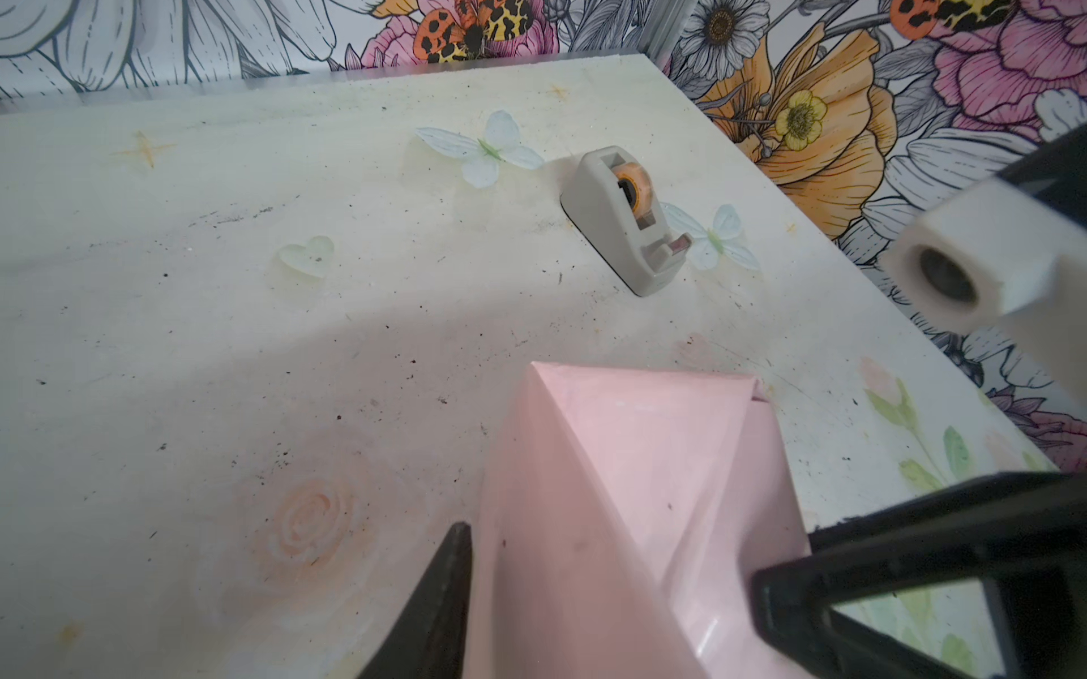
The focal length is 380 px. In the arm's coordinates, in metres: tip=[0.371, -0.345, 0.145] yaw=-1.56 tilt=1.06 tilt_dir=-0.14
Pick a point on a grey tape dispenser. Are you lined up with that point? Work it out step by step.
Grey tape dispenser: at (609, 201)
Spot straight below the gripper: (463, 571)
Error right in the picture ≈ 0.093 m
Error up in the picture ≈ 0.239 m
Picture right, in the arm's axes = (cos(yaw), sin(yaw)) = (cos(-1.56), sin(-1.56)) = (0.011, -1.000)
Picture up, in the arm's axes = (-sin(yaw), cos(yaw)) = (1.000, 0.011)
Move = error right × picture right + error up × picture up = 0.093 × (0.011, -1.000) + 0.239 × (1.000, 0.011) = (0.240, -0.090) m
Goal = tip + move = (0.371, -0.345) + (0.240, -0.090) = (0.611, -0.435) m
Distance to move = √(0.240² + (-0.090)²) = 0.256 m
Lined up (within 0.02 m)? 0.256 ≥ 0.02, so no
